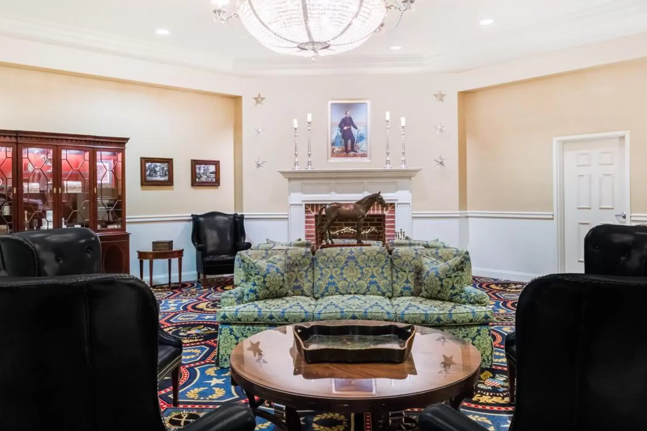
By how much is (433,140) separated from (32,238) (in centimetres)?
550

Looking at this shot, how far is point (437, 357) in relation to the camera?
2.21 metres

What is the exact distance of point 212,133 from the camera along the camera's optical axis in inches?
287

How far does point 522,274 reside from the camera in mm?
6708

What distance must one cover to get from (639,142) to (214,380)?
5481 millimetres

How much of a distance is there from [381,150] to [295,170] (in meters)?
1.30

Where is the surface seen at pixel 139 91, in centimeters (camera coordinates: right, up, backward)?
(-253, 171, -670)

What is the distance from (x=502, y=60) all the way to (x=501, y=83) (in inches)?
12.2

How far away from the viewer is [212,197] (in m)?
7.30

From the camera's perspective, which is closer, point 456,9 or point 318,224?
point 456,9

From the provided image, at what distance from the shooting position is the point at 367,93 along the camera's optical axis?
7036 mm

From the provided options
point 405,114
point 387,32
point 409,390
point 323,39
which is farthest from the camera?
point 405,114

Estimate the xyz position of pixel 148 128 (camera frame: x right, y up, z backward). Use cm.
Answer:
(-244, 121, -677)

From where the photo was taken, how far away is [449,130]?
6.97 m

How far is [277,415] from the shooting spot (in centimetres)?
251

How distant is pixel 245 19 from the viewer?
12.6 feet

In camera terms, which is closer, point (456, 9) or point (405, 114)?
point (456, 9)

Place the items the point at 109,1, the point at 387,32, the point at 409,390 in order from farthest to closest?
the point at 387,32 > the point at 109,1 > the point at 409,390

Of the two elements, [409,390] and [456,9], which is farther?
[456,9]

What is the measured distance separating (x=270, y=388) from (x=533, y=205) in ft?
18.8

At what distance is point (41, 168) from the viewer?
554cm

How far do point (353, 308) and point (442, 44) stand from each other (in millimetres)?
4489

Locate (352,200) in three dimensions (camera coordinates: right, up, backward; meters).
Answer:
(0.42, 0.22, -6.85)
